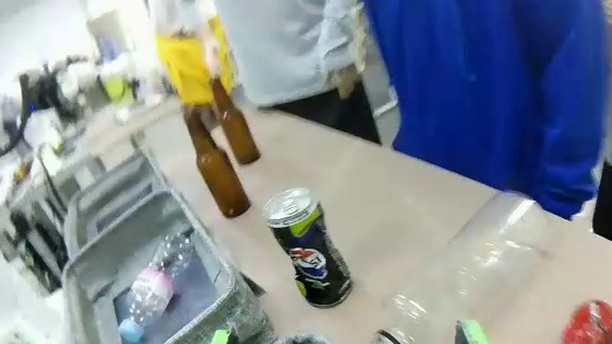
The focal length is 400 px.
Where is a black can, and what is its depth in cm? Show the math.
Pixel: (308, 247)
Opposite edges: (283, 191), (338, 304)
Size in the image = √((338 − 283)² + (304 − 191)²) = 126 px
True size ≈ 14.0 cm
Depth = focal length × true size ÷ size in the image = 400 × 14.0 ÷ 126 = 44.4 cm
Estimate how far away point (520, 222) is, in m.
0.408
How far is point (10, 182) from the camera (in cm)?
180.7
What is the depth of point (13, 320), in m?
0.646
